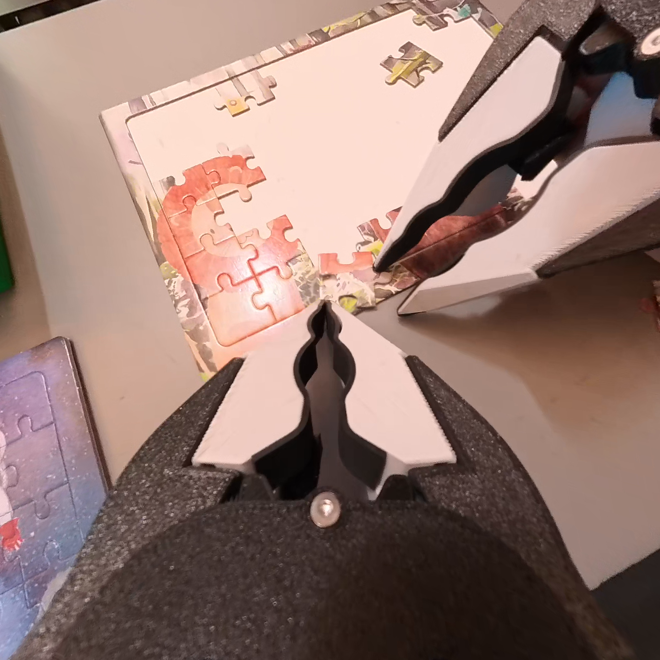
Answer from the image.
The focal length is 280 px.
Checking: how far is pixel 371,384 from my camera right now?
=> 8.4 cm.
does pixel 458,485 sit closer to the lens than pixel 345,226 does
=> Yep.
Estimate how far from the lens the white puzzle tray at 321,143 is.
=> 18.9 cm.
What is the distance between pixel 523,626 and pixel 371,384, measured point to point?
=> 5.4 cm.
